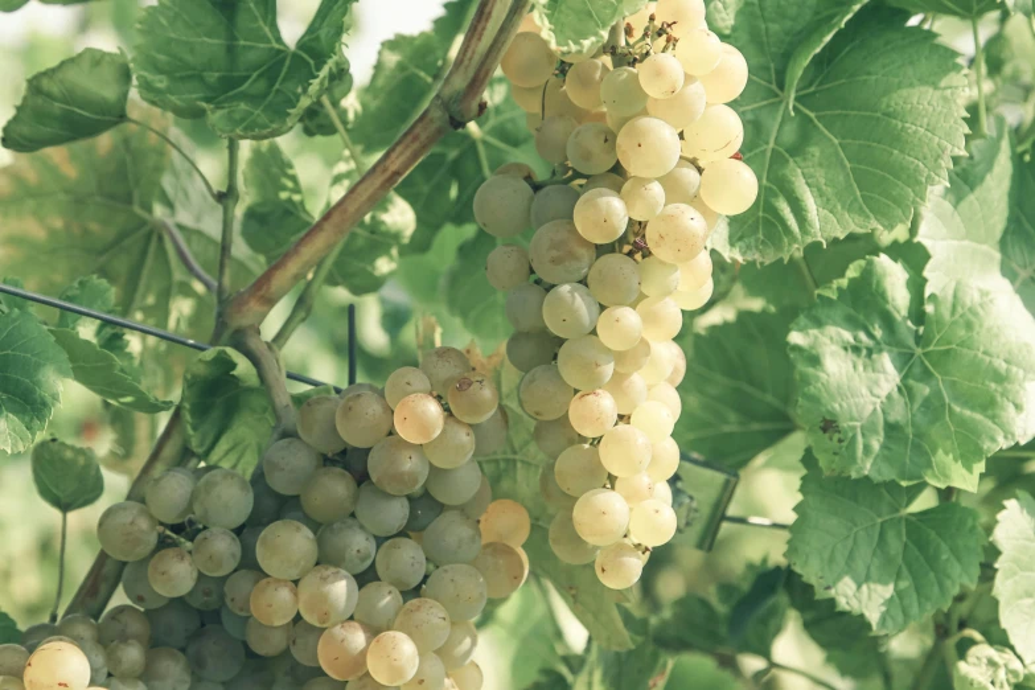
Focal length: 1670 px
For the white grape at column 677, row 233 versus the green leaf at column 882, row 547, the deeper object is the green leaf.
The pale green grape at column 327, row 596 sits 0.404 meters from the camera.
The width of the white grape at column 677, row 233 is 0.014 meters.
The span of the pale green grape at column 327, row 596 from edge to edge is 0.015 meters.
